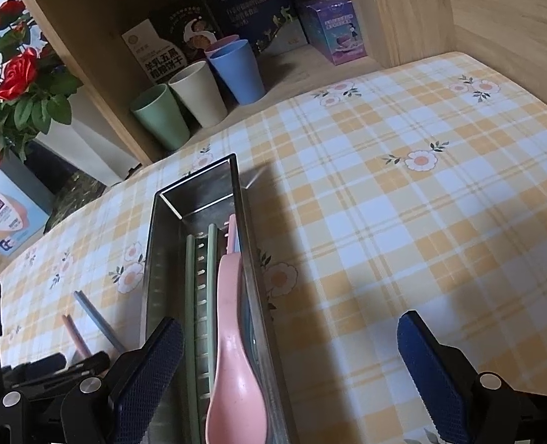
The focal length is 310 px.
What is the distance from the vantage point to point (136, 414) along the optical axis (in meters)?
0.070

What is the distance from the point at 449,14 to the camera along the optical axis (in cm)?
34.2

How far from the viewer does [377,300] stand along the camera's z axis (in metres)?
0.197

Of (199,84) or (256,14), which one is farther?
(256,14)

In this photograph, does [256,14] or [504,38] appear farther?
[256,14]

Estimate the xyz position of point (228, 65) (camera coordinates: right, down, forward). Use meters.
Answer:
(-0.073, -0.251, 0.450)

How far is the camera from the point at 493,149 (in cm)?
23.6

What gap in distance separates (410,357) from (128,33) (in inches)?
26.00

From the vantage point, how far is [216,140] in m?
0.421

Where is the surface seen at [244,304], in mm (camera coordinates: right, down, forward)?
(-18, 51, 187)

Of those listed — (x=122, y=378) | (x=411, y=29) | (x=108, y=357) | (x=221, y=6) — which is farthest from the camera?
(x=221, y=6)

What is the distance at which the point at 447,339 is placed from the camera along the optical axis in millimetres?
160

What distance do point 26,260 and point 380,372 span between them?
653mm

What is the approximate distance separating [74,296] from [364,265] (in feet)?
1.115

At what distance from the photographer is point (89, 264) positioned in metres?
0.362

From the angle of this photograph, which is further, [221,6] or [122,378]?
[221,6]

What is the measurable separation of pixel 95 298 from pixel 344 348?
0.285m

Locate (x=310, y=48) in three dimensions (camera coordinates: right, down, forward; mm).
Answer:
(76, -381, 604)

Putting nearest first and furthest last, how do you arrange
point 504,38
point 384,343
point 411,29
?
point 384,343 < point 504,38 < point 411,29

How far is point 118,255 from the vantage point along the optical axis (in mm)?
346

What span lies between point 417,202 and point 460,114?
0.470 feet

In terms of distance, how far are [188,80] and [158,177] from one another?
16.2cm

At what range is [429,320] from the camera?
173 millimetres
